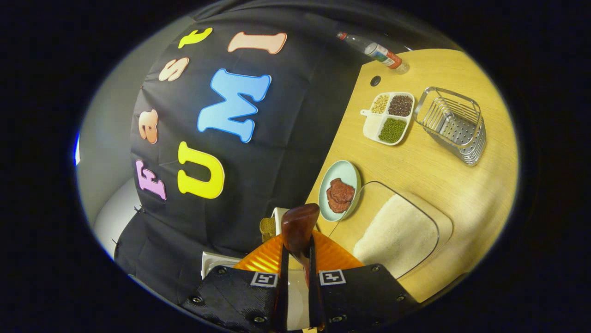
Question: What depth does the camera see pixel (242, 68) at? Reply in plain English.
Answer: Maybe 0.483 m.

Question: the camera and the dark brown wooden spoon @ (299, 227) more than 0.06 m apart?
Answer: Yes

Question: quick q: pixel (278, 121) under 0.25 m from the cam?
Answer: No

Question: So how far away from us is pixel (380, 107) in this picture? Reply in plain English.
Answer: Somewhere near 0.318 m.

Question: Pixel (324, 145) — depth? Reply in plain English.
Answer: Estimated at 0.653 m.

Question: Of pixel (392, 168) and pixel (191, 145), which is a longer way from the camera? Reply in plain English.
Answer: Probably pixel (191, 145).

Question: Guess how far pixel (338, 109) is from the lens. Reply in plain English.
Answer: Estimated at 0.586 m.

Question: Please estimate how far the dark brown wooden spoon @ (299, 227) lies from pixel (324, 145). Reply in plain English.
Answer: Around 0.593 m, point to point.

